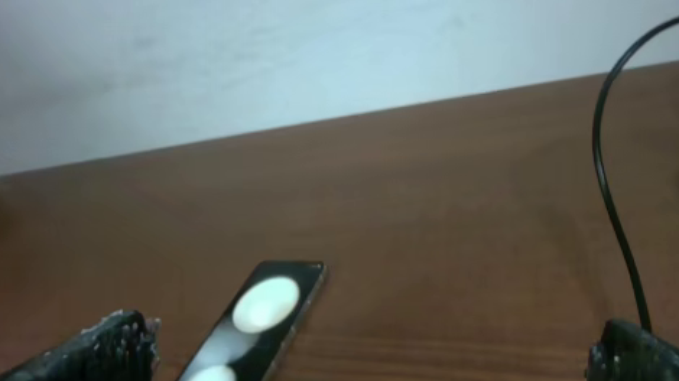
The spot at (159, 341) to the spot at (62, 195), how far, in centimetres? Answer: 49.1 cm
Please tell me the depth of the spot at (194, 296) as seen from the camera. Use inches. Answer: 17.2 in
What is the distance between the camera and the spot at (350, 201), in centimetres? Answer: 48.4 cm
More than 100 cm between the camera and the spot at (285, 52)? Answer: no
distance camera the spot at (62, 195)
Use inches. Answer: 30.7 in
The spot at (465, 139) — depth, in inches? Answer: 20.2 in
